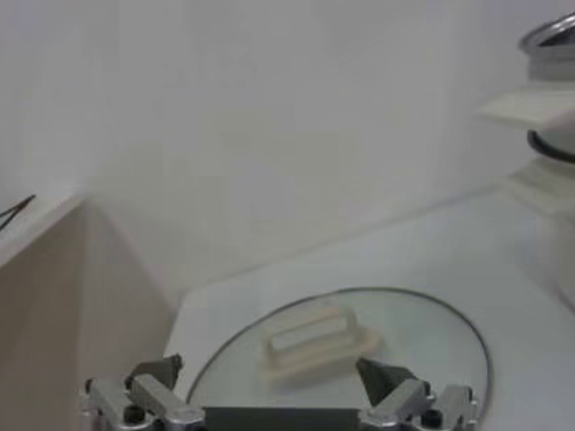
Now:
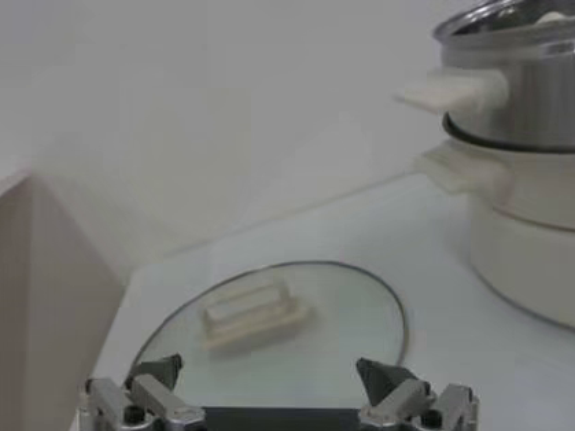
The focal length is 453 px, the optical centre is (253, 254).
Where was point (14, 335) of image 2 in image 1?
[66, 356]
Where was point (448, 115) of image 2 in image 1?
[535, 134]
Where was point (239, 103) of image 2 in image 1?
[295, 124]
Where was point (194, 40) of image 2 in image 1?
[250, 62]
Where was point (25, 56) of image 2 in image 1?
[85, 83]
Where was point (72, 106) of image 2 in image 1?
[128, 130]
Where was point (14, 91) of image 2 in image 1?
[73, 116]
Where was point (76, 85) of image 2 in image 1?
[133, 110]
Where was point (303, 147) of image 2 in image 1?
[361, 167]
